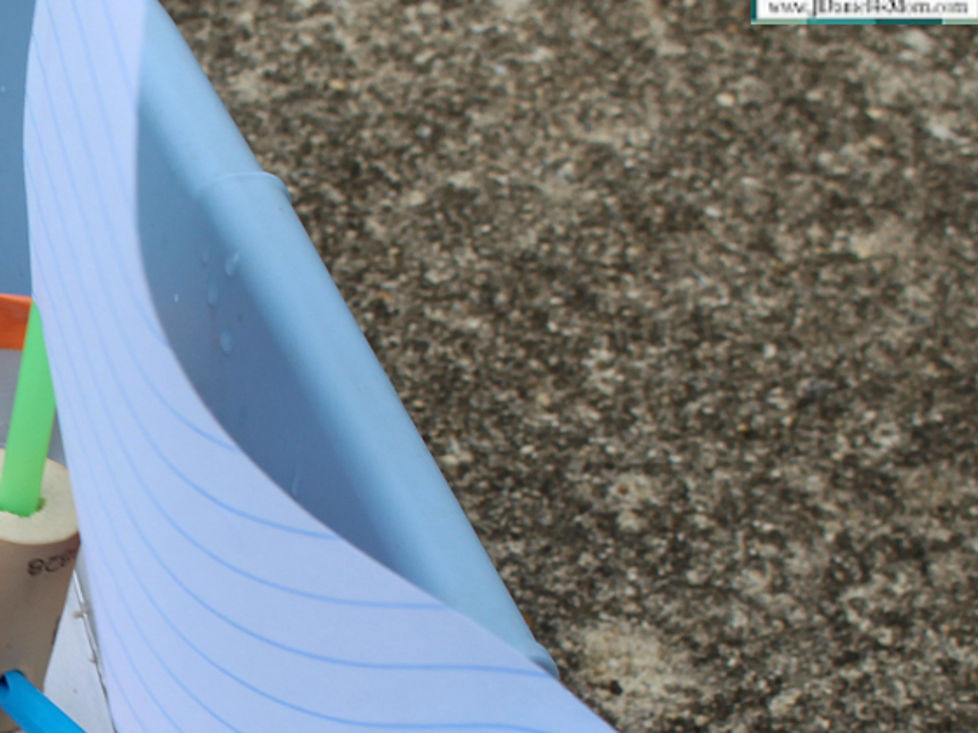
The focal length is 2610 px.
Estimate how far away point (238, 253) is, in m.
0.463
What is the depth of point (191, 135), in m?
0.474
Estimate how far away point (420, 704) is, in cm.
33.1
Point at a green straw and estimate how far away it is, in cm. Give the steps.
Pixel: (28, 426)
Edges: (20, 515), (35, 304)
Apparent span = √((35 - 20)² + (515 - 304)²) = 212 px
Real span ≈ 3.3 cm
Depth = focal length × real span / apparent span = 2610 × 3.3 / 212 = 40.6 cm
